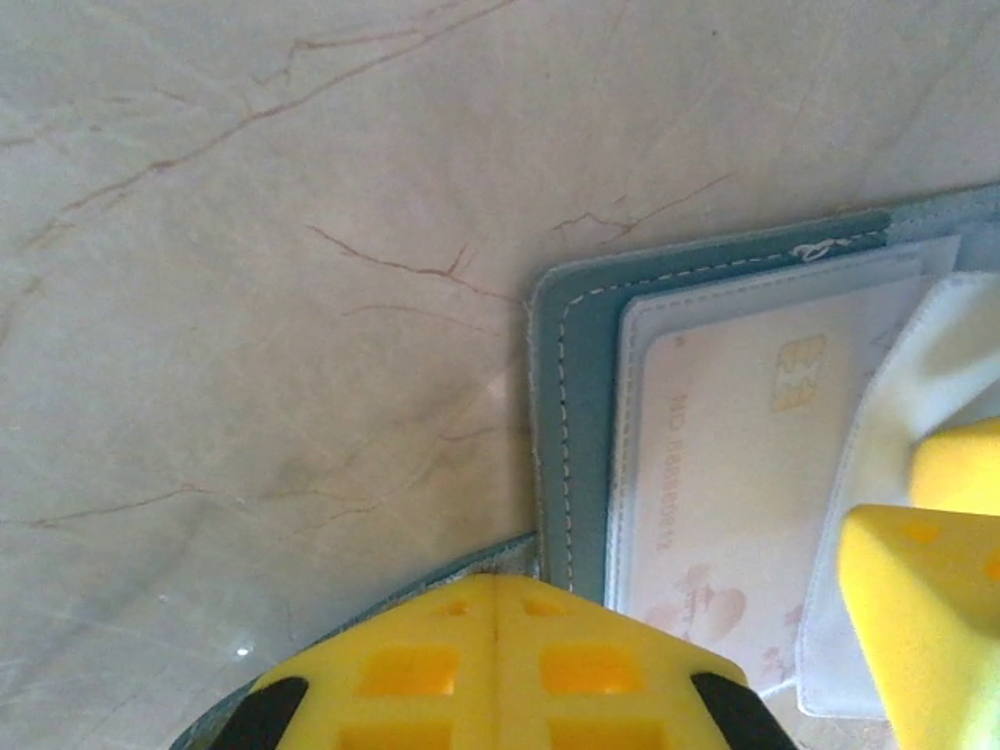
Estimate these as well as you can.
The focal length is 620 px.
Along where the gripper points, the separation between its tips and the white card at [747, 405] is 1.1 centimetres.
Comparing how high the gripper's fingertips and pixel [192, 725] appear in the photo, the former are higher.
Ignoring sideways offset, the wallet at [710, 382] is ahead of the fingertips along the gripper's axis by 0.9 centimetres.
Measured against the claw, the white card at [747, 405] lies right.
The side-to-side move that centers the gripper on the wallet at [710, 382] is 3.0 centimetres right.
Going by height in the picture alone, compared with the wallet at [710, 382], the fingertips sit lower.
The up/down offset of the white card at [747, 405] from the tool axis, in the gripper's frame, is 2.9 centimetres up.
